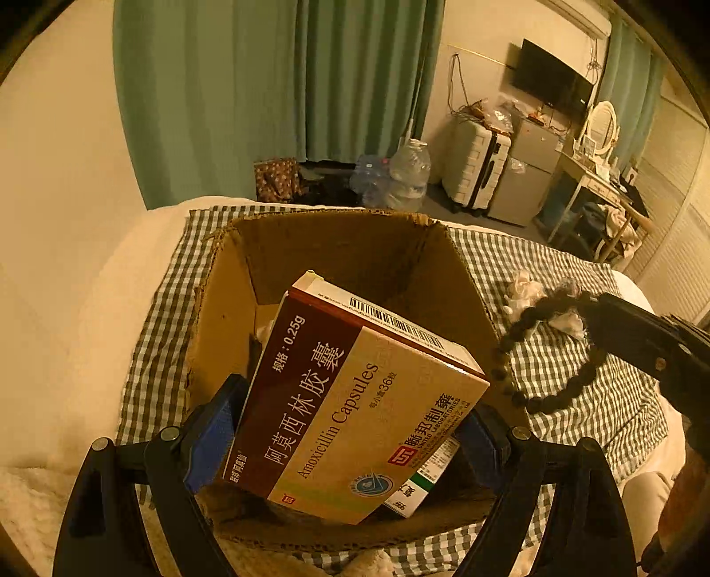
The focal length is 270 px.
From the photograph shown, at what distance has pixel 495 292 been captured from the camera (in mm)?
410

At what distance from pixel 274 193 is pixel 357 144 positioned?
0.830 metres

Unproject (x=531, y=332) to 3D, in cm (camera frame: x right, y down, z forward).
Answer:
(29.7, 4.7, 36.1)

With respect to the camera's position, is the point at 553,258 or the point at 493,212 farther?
the point at 493,212

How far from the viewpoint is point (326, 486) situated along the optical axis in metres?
0.099

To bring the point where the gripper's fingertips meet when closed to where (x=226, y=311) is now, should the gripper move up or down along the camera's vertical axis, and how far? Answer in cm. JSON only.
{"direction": "up", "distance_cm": 2.8}

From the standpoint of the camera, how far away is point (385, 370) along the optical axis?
0.082m

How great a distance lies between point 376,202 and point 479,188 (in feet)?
2.280

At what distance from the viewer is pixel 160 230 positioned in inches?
16.71

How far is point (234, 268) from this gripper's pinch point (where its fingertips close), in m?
0.167

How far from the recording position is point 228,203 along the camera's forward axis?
49.5 centimetres

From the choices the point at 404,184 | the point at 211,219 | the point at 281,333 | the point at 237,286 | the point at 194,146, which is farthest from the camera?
the point at 404,184

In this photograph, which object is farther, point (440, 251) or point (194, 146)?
point (194, 146)

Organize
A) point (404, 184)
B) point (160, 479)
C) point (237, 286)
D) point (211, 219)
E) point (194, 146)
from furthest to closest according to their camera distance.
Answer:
point (404, 184) → point (194, 146) → point (211, 219) → point (237, 286) → point (160, 479)

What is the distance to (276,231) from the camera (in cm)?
24.6

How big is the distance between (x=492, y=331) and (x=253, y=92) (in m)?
1.303

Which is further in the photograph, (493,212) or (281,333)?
(493,212)

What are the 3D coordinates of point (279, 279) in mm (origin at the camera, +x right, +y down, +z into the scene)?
(-73, -26, 298)

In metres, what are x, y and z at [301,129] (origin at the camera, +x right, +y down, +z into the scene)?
(-0.300, -1.202, 1.603)

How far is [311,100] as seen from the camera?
1.457 meters

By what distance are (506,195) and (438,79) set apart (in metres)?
0.917

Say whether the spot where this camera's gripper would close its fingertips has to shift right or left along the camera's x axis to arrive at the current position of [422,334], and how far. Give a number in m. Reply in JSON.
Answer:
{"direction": "right", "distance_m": 0.027}

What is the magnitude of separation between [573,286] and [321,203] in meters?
1.306

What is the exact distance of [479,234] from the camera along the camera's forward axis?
477 millimetres

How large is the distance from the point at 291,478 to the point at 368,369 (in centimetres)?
6.5

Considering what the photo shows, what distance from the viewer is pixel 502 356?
18.2cm

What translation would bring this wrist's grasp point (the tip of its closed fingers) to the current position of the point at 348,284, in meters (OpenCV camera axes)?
(0.004, -0.057, 0.188)
